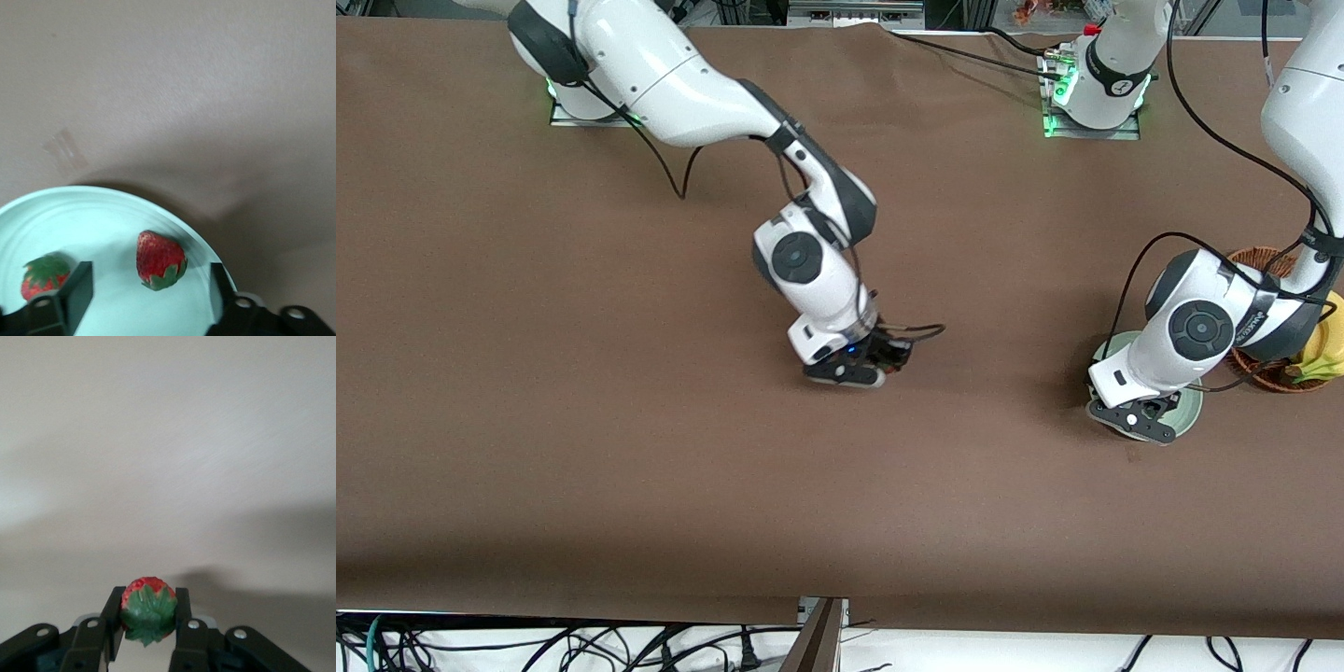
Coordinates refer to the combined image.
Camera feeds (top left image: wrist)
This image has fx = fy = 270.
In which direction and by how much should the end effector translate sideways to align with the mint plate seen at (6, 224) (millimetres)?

Best guess: 98 millimetres to the left.

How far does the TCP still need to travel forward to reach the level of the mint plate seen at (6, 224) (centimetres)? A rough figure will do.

That'd be 2 centimetres.

